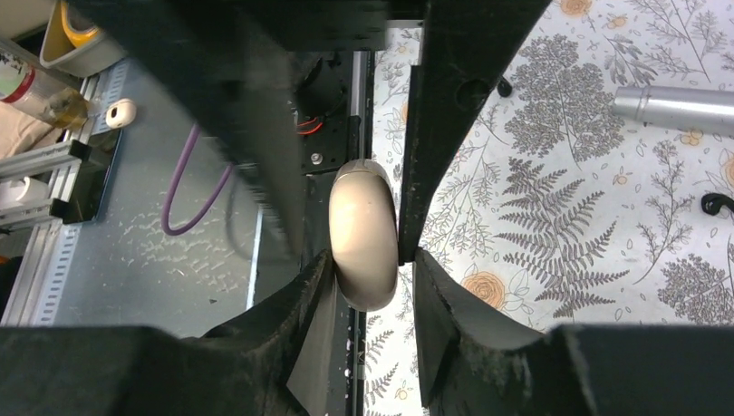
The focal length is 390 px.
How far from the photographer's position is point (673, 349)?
0.03 m

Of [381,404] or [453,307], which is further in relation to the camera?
[381,404]

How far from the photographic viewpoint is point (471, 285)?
360mm

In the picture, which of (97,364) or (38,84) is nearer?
(97,364)

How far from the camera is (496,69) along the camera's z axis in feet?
0.28

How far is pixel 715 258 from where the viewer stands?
0.30 m

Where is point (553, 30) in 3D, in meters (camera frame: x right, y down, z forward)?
(0.202, -0.192, 0.417)

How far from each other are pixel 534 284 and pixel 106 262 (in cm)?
56.3

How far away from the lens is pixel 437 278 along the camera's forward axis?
4.29 inches

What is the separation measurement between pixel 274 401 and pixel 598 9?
49.3 centimetres

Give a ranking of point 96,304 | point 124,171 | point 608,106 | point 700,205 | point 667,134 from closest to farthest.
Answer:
point 700,205 → point 667,134 → point 608,106 → point 96,304 → point 124,171

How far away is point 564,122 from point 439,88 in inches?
13.47

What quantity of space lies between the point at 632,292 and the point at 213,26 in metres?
0.35

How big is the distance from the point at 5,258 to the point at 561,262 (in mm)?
835

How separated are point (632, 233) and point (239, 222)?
0.42 m

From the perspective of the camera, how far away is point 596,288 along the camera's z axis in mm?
321

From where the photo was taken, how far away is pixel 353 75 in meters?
0.50

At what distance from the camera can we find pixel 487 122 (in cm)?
41.0

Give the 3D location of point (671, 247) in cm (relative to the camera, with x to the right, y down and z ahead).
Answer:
(24.8, 3.2, 31.0)

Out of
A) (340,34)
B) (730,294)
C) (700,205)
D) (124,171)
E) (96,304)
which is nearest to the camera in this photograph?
(340,34)

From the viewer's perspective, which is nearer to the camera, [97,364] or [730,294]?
[97,364]

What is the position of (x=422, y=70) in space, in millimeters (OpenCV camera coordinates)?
(12, -30, 87)

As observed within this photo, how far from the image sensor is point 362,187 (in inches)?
5.18
